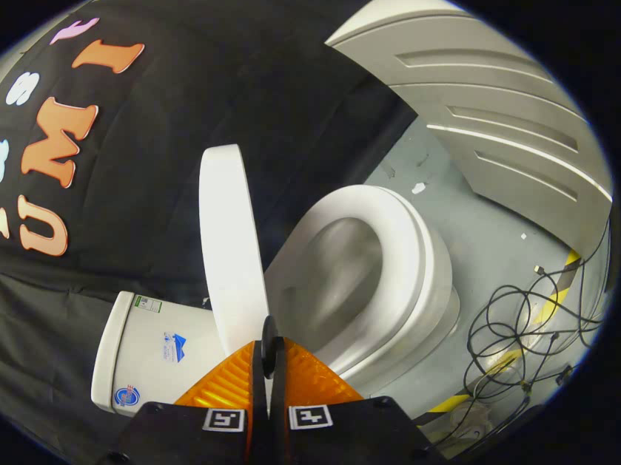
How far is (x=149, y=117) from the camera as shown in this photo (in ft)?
2.36

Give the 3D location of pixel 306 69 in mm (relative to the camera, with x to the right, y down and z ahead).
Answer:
(28, -819, 827)

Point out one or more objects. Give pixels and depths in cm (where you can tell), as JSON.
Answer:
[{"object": "toilet tank", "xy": [149, 347], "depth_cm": 41.1}, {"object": "black cloth wall", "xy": [231, 81], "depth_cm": 76.7}, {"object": "yellow-black tape strip", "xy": [556, 296]}, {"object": "pale panelled door", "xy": [490, 118]}, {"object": "toilet lid", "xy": [229, 244]}, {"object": "toilet seat", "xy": [416, 244]}]

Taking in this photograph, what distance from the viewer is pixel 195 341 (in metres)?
0.50

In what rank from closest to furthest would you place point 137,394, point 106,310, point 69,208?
point 137,394 < point 69,208 < point 106,310

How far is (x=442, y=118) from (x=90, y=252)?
1.61 metres

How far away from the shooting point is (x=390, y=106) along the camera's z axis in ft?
3.47

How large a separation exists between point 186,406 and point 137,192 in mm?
1143

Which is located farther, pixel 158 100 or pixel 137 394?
pixel 158 100

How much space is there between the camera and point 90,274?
3.291 feet

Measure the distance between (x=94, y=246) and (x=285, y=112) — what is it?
125.6cm

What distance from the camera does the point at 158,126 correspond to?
0.76 meters

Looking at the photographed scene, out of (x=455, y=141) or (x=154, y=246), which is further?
(x=154, y=246)

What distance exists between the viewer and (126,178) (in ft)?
2.70

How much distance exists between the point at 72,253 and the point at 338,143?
1.62m

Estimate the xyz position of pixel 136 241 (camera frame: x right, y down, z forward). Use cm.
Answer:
(-89.1, 4.1, 102.1)

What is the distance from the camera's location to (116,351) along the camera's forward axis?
34.3cm

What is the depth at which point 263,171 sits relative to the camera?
3.537 ft
